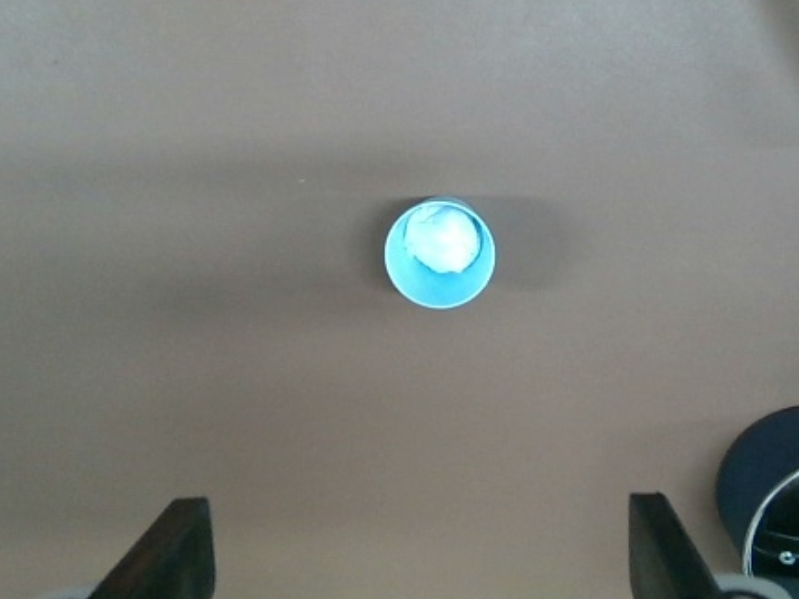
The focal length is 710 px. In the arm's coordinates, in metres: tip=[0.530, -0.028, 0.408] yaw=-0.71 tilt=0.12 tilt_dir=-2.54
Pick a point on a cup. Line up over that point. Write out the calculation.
Cup: pixel (438, 248)
Spot straight below the gripper: (467, 200)
Offset right in the image: about -0.022 m
Offset up in the image: about -0.035 m
Image right, in the arm's axes = (cos(yaw), sin(yaw)) = (cos(-0.71), sin(-0.71)) = (0.758, -0.652)
Image up, in the arm's axes = (-sin(yaw), cos(yaw)) = (0.652, 0.758)
Move = offset right * image right + offset up * image up = -0.022 * (0.758, -0.652) + (-0.035) * (0.652, 0.758) = (-0.039, -0.012) m
Goal = tip + move = (0.530, -0.028) + (-0.039, -0.012) = (0.491, -0.040) m
Distance to move = sqrt((-0.039)^2 + (-0.012)^2) = 0.041 m
Already lined up (within 0.02 m)? 0.041 >= 0.02, so no
